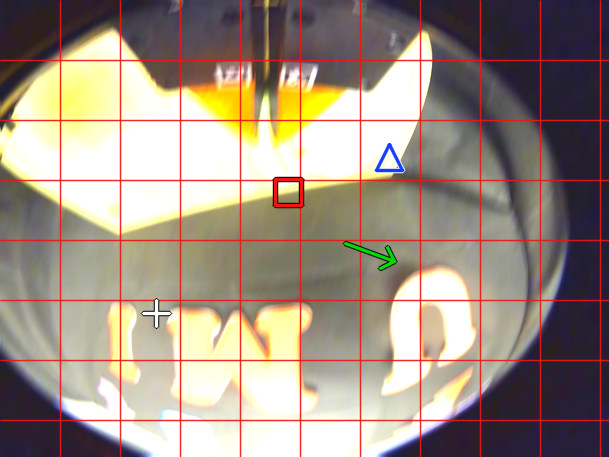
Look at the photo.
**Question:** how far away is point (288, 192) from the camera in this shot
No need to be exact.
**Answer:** 62 centimetres

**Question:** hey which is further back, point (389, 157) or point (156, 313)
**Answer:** Point (389, 157)

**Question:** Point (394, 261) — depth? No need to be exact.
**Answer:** 48 centimetres

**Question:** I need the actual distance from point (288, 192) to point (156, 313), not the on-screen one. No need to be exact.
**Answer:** 60 centimetres

